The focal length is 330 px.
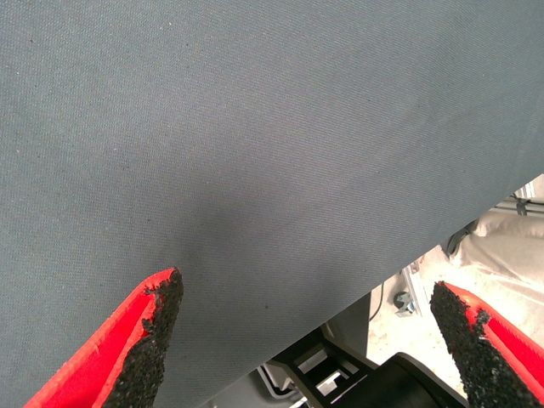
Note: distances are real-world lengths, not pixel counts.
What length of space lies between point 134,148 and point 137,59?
3.5cm

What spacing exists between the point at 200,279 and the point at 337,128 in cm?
9.9

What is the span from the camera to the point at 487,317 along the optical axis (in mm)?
75

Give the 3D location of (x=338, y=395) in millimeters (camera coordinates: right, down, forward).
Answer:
(86, 265, 461)

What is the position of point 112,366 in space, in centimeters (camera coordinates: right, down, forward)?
(-3.2, 3.1, 6.3)

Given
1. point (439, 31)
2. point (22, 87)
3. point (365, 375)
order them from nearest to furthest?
point (22, 87) < point (439, 31) < point (365, 375)

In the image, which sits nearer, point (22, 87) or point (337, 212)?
point (22, 87)

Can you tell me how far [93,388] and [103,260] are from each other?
0.08 meters

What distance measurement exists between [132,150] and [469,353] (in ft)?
0.43

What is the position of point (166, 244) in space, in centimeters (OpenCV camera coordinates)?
(-4.8, 1.6, 14.1)

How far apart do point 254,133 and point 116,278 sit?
85 millimetres

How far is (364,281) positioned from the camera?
18.4cm

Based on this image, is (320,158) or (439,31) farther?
(439,31)

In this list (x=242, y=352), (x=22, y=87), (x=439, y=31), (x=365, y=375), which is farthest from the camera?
(x=365, y=375)

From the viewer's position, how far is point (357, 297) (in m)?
0.18

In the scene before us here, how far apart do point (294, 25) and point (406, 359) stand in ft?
1.42

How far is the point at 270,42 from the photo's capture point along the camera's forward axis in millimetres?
149

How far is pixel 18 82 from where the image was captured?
0.12 meters

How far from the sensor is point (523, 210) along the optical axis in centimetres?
100.5

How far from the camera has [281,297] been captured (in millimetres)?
165

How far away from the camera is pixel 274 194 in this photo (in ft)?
0.52

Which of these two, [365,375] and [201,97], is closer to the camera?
[201,97]

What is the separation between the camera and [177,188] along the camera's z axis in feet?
0.46
